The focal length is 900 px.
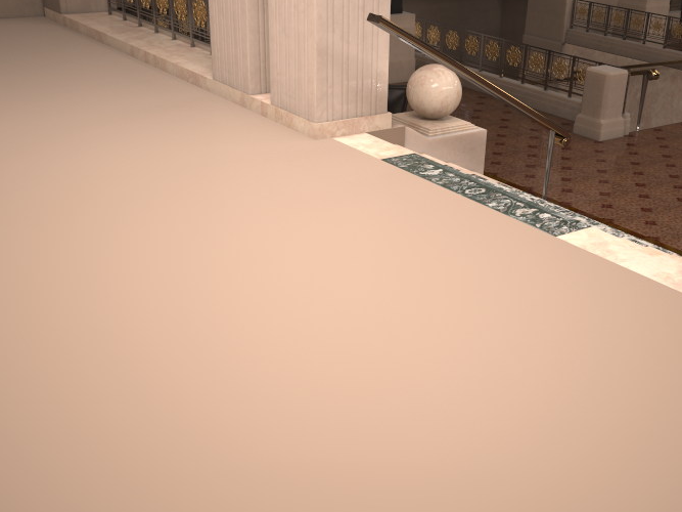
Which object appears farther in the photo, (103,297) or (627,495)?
(103,297)

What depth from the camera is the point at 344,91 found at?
7.23 meters

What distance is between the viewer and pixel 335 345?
4.11 metres

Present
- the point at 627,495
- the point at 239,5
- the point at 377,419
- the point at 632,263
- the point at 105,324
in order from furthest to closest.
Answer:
the point at 239,5, the point at 632,263, the point at 105,324, the point at 377,419, the point at 627,495

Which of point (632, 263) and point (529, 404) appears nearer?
point (529, 404)

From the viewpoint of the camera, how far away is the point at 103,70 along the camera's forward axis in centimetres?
931

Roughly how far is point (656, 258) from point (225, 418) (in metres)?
2.83

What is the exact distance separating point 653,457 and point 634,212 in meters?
5.71

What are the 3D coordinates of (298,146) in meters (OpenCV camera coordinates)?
(-0.32, -0.83, 7.02)

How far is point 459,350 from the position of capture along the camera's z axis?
13.4ft

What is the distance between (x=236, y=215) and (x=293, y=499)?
280 cm

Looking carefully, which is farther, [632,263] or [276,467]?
[632,263]

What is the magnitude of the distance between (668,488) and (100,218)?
3712 millimetres

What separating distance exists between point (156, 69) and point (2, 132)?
2529 millimetres

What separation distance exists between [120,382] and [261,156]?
324cm

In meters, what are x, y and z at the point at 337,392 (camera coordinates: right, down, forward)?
(-0.01, 0.57, 3.74)

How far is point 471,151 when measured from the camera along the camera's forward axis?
819 cm

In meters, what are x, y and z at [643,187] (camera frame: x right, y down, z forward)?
(3.18, -0.72, 9.34)

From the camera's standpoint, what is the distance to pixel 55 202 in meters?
5.79

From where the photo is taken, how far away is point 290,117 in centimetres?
745

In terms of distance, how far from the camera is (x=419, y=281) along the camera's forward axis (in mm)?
4777

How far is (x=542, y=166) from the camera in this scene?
392 inches

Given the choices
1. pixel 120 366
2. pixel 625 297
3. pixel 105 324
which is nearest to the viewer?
pixel 120 366
